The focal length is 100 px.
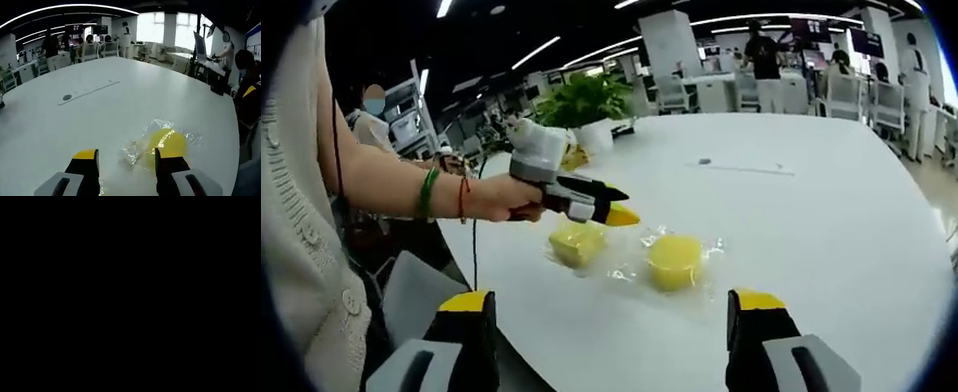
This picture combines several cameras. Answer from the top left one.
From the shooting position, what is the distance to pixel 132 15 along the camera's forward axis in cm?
458.4

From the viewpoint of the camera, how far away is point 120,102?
341 mm

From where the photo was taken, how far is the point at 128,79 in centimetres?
51.9

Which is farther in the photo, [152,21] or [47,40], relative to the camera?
[152,21]

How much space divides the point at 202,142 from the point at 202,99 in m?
0.260

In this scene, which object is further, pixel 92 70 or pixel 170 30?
pixel 170 30

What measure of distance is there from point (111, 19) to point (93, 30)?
3.847 meters

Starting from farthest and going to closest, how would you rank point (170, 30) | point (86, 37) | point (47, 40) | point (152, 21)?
point (152, 21) > point (170, 30) > point (86, 37) > point (47, 40)

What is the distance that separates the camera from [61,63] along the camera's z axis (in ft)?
7.372

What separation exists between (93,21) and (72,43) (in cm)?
425.6

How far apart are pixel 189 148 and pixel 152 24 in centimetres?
575.2

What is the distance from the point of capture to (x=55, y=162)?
0.143 m

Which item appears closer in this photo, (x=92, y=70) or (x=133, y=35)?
(x=92, y=70)

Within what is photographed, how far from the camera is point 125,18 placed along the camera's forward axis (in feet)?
16.523

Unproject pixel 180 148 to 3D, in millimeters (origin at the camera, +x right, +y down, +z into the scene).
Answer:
(94, 92, 160)

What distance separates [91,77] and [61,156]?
1.432 ft

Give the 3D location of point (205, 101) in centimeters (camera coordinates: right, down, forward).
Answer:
(33.5, 1.2, 37.5)

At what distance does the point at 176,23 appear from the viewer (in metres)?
3.539

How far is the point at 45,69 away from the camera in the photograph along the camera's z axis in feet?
6.633

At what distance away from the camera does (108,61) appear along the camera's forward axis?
2.881 ft

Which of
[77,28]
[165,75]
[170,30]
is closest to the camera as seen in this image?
[165,75]

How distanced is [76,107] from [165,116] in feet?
0.931

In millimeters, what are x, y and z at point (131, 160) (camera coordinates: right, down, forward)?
(3, 121, 175)
